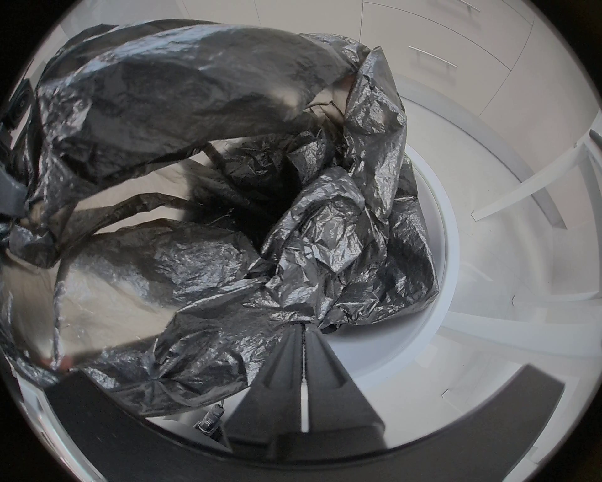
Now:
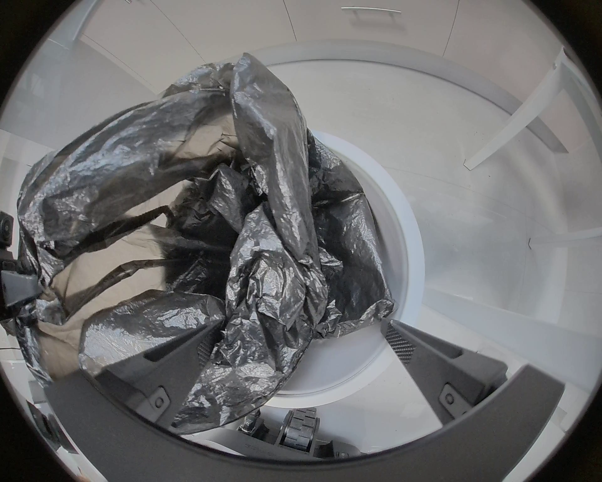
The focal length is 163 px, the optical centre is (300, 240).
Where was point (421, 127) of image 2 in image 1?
[443, 172]
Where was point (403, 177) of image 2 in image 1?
hidden
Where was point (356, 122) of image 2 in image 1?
hidden
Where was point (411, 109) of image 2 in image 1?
[438, 153]
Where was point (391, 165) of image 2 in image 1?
hidden
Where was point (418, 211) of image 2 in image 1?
hidden
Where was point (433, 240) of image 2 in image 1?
hidden
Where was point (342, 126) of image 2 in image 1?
hidden
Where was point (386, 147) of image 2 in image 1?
hidden
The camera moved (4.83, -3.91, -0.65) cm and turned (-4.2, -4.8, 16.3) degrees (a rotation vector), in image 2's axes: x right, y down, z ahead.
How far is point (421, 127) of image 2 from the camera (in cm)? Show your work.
In image 1: (443, 172)
Lens distortion: too large to triangulate
Depth by eye ~ 30.8 cm
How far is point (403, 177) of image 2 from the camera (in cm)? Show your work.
In image 1: hidden, so can't triangulate
Depth by eye ~ 31.5 cm
